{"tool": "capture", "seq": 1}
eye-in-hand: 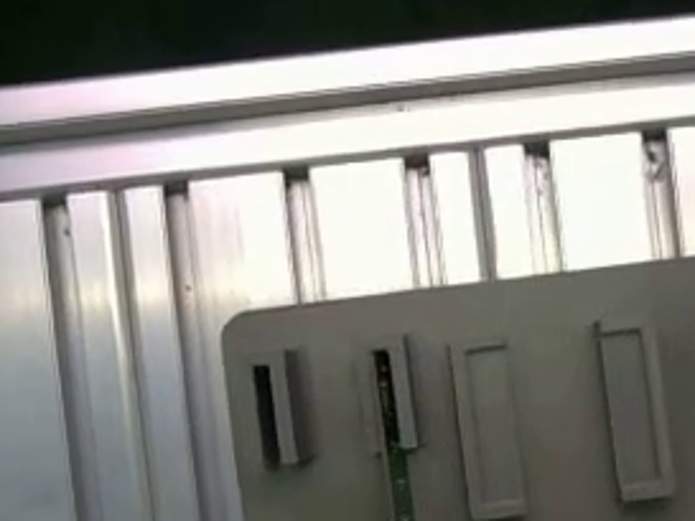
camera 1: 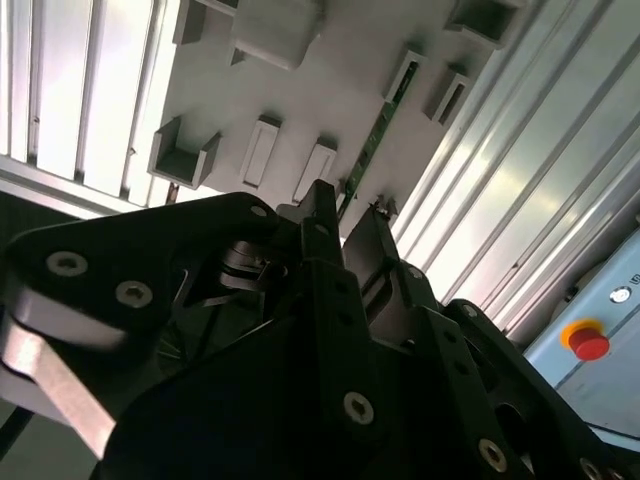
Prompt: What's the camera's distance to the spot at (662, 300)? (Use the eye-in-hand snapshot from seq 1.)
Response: 31.5 cm

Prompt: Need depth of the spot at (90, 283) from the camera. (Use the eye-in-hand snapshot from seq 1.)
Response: 34.8 cm

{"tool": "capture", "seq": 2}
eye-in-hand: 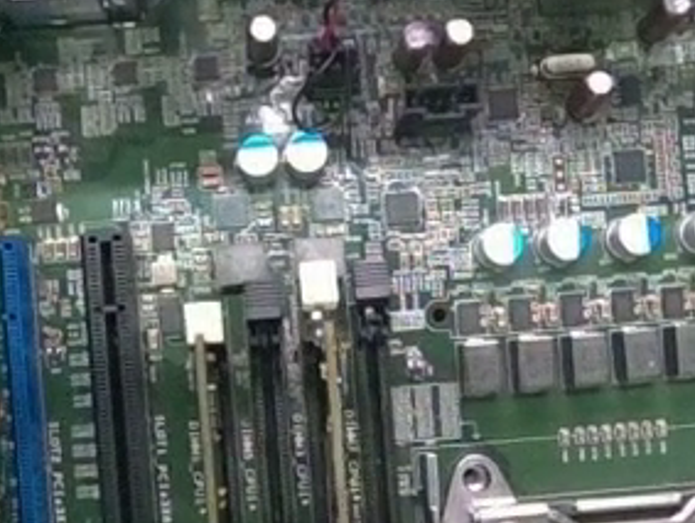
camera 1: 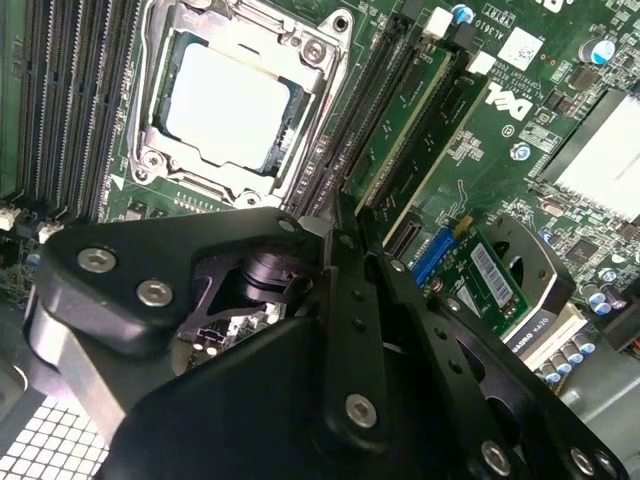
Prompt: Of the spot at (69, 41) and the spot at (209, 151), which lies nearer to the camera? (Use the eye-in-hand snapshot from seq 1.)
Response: The spot at (209, 151)

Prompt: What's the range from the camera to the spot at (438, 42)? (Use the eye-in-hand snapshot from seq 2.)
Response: 19.0 cm

